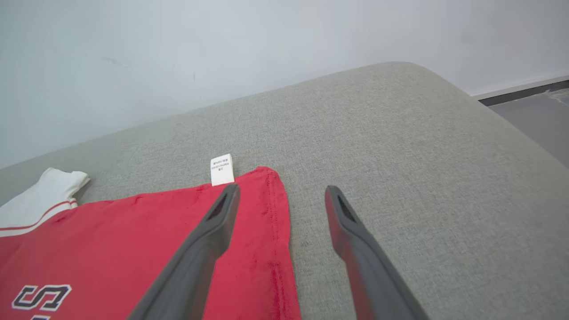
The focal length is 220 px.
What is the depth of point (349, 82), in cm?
36.7
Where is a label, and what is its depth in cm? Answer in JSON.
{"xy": [222, 169], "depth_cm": 24.0}
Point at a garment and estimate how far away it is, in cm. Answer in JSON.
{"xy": [133, 230], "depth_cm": 22.2}
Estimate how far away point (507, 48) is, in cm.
60.2
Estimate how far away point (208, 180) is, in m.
0.253
